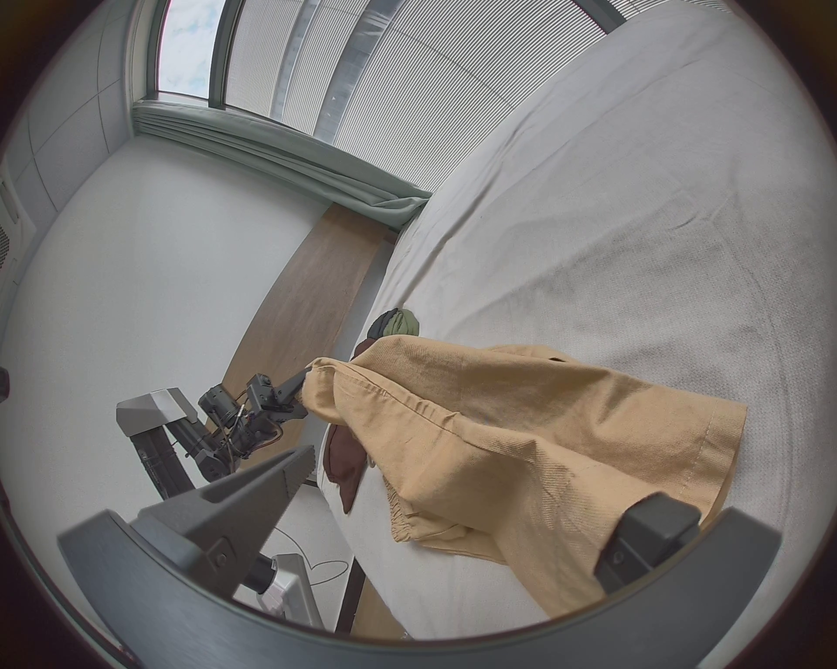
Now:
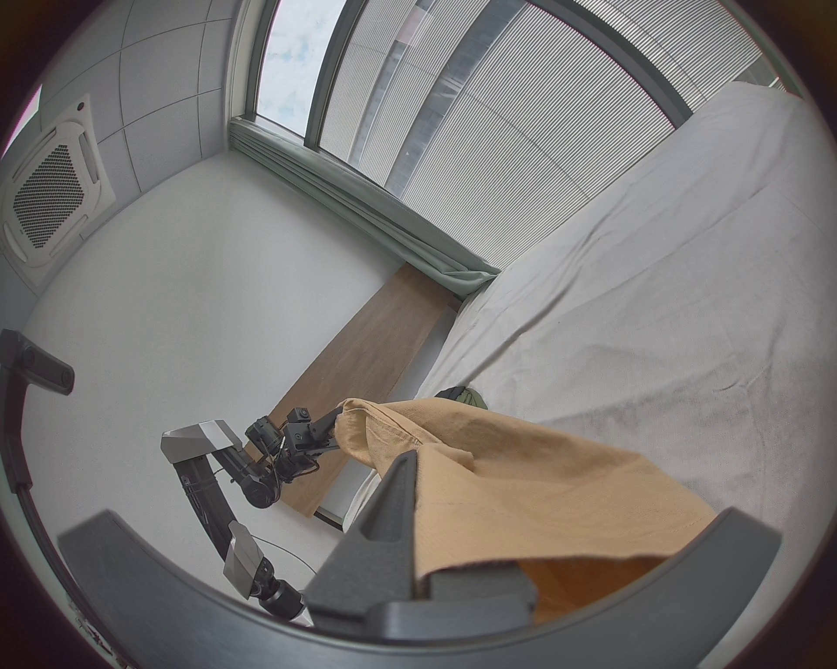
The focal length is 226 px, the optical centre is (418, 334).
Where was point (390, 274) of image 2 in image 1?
[317, 217]
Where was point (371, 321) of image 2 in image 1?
[303, 268]
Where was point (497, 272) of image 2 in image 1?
[429, 195]
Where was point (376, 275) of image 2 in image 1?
[303, 221]
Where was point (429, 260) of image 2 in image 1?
[355, 194]
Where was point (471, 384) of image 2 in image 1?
[404, 305]
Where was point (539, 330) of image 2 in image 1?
[463, 231]
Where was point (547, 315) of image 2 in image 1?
[470, 215]
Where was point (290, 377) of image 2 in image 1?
[231, 346]
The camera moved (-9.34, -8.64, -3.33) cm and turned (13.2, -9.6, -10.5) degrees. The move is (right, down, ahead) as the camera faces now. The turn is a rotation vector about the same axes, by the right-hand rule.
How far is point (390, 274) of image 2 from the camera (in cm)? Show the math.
Match in image 1: (317, 217)
Lens distortion: too large to triangulate
Depth ≈ 145.6 cm
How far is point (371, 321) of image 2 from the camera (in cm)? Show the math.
Match in image 1: (303, 268)
Lens distortion: too large to triangulate
Depth ≈ 121.1 cm
